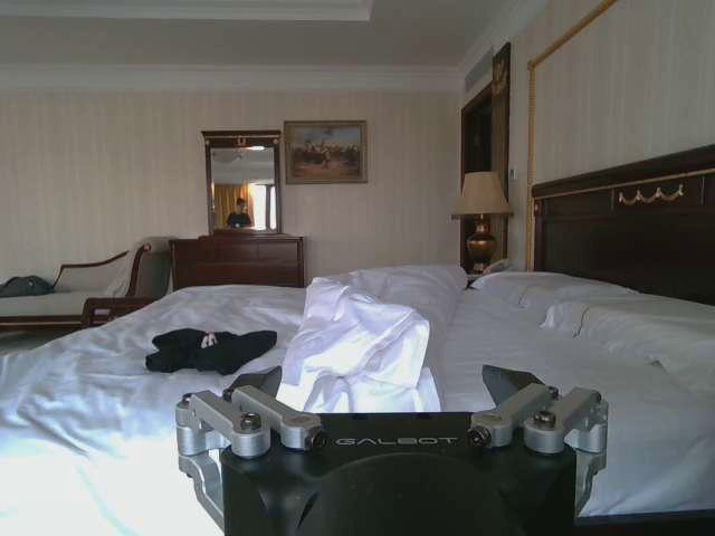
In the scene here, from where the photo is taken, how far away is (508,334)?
149.1 centimetres

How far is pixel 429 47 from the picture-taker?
149.72 inches

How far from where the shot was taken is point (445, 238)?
4.440 m

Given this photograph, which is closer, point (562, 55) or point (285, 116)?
point (562, 55)

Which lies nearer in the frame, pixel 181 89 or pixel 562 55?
pixel 562 55

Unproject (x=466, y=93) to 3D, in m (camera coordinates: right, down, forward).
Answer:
(1.031, -1.733, 4.187)

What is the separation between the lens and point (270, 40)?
11.760 ft

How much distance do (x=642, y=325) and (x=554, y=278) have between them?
3.134 ft

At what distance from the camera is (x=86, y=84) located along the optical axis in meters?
4.091

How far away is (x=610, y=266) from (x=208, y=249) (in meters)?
3.083

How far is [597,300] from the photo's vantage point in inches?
58.89

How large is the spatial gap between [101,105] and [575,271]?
4304mm

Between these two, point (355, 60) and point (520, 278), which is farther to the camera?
point (355, 60)

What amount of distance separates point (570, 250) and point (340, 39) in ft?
8.399

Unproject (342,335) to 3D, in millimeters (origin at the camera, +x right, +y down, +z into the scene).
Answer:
(-25, 95, 684)

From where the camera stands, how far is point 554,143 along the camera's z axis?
8.334 feet

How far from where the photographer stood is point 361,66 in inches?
166.05

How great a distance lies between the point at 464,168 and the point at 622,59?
2.329 metres

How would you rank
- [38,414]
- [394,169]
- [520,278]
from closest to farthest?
[38,414] < [520,278] < [394,169]

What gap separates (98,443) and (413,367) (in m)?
0.558

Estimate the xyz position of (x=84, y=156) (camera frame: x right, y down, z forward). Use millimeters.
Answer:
(-2603, -1118, 4150)

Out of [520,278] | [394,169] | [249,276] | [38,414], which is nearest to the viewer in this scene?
[38,414]

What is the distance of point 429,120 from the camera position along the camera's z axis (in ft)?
14.172
